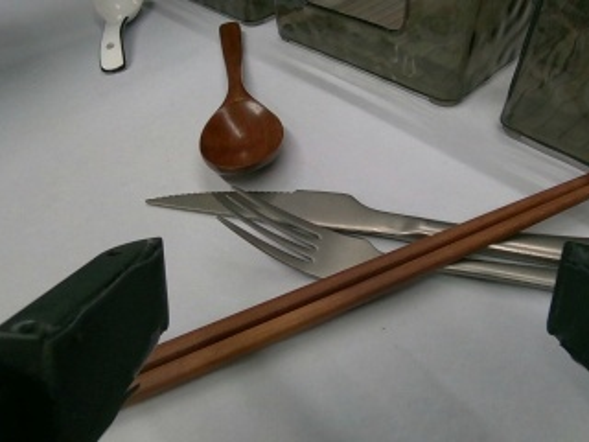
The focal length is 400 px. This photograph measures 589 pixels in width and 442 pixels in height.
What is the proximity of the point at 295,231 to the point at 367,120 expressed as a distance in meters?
0.084

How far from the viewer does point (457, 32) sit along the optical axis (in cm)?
18.5

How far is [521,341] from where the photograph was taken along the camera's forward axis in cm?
12.6

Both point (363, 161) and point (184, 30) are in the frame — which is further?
point (184, 30)

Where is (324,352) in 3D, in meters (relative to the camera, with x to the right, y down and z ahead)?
(0.010, 0.044, 0.134)

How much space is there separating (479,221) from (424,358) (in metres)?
0.054

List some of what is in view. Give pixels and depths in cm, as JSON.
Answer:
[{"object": "fork", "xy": [295, 242], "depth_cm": 16.4}, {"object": "knife", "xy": [313, 210], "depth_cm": 17.3}]

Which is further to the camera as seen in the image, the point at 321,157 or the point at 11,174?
the point at 11,174

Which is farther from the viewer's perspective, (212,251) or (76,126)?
(76,126)

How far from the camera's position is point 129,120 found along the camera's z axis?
0.795ft

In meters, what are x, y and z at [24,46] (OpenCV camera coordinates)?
(-0.219, -0.142, 0.336)

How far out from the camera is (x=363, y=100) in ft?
0.742

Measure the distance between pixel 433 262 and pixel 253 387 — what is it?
0.242 ft

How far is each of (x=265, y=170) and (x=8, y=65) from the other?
0.833 feet

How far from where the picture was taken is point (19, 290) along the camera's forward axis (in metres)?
0.169

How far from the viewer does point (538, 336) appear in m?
0.127

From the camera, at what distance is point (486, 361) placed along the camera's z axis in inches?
4.88

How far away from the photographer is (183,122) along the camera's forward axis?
0.234 m
